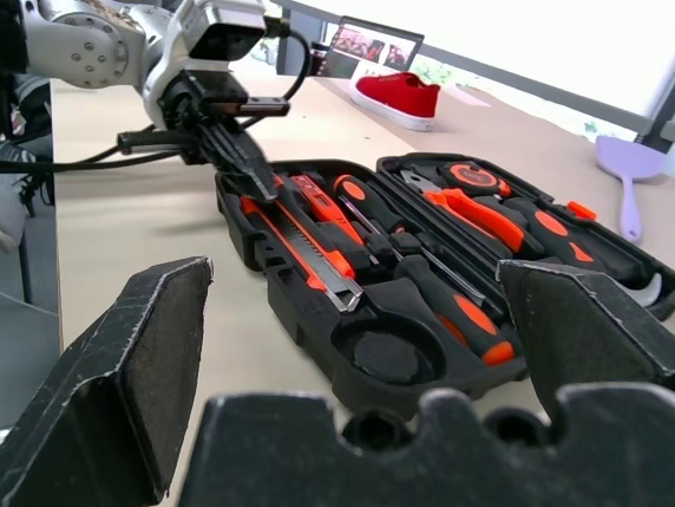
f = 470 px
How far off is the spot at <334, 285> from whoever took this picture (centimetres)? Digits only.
27.0
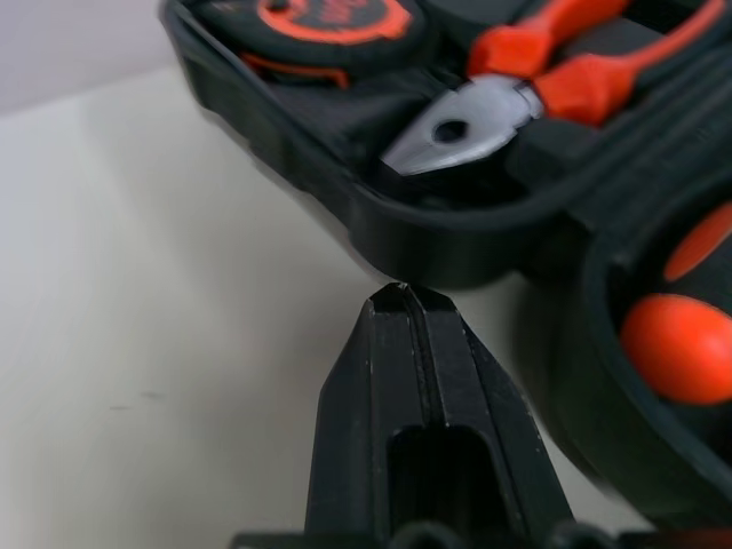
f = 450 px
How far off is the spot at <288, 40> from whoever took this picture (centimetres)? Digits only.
12.1
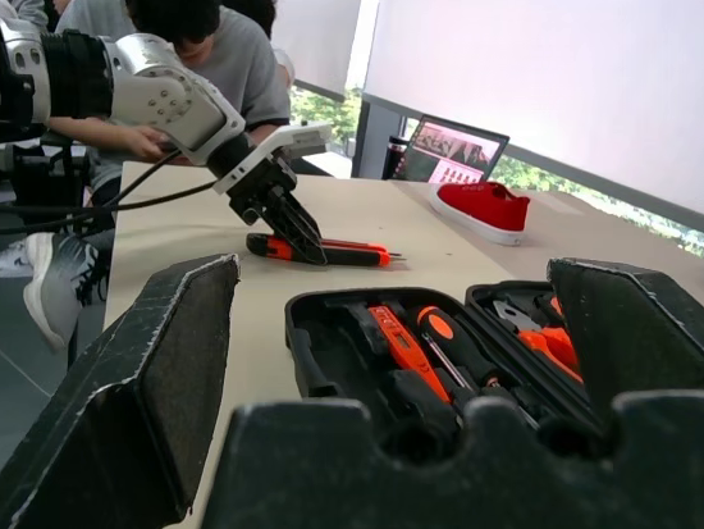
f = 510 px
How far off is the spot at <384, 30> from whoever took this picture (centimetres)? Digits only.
147.1
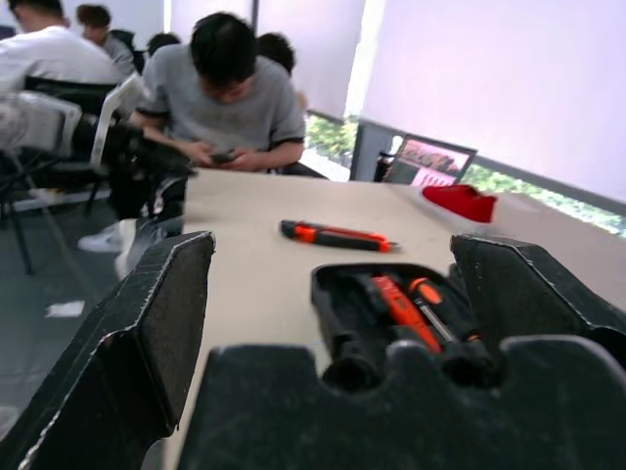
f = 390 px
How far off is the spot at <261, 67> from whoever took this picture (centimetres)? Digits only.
99.6
